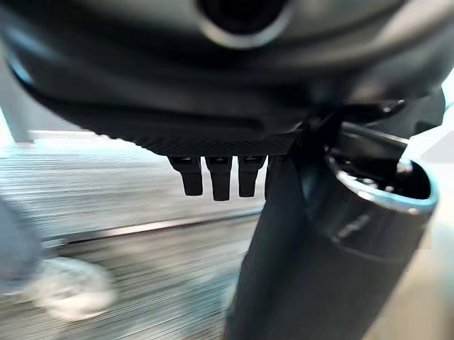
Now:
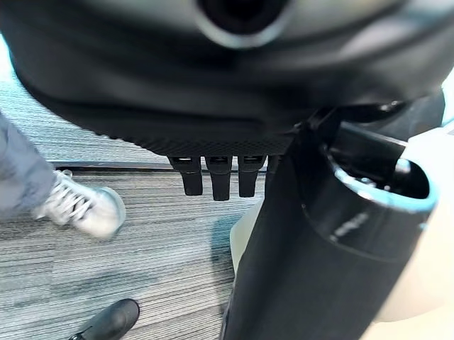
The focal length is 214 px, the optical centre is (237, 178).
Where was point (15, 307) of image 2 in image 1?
out of view
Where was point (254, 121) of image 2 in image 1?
on the gripper
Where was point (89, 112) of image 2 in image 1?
on the gripper
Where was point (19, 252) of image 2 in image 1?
out of view
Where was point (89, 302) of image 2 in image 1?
out of view
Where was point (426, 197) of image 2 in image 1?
on the gripper
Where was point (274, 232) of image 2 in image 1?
on the gripper
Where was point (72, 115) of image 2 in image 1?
on the gripper
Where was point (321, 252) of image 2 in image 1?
on the gripper
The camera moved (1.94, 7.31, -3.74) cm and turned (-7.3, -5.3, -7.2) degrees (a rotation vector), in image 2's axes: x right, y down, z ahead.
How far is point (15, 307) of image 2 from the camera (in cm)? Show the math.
In image 1: out of view, so can't triangulate
Estimated depth ≈ 42.4 cm
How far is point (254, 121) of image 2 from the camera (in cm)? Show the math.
In image 1: it moves with the camera, so can't triangulate
Estimated depth ≈ 6.3 cm
